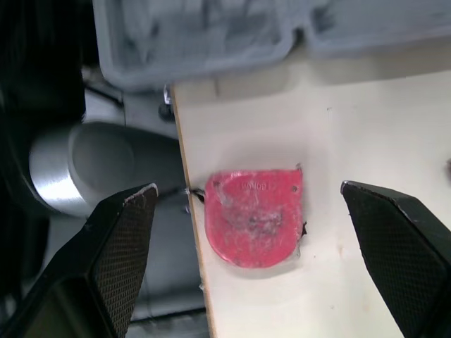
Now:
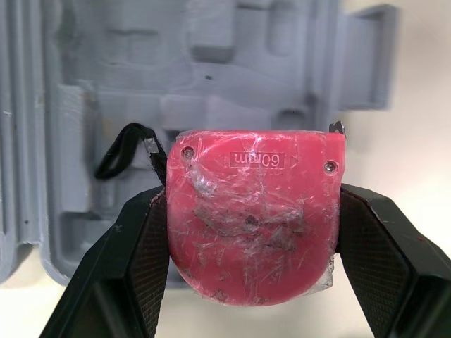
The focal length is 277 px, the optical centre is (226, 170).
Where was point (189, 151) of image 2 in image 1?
moved
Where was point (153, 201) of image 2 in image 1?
on the gripper
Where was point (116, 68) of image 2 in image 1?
out of view
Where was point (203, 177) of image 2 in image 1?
moved
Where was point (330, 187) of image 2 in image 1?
moved
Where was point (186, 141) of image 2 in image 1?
moved
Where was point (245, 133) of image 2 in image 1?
moved
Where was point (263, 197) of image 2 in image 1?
moved
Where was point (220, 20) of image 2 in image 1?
out of view
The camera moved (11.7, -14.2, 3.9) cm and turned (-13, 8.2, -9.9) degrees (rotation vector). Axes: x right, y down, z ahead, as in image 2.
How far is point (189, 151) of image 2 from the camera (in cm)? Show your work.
In image 1: it moved, so can't triangulate
Depth: about 8.5 cm
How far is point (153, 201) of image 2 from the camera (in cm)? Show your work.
In image 1: it moves with the camera, so can't triangulate
Depth: about 8.3 cm
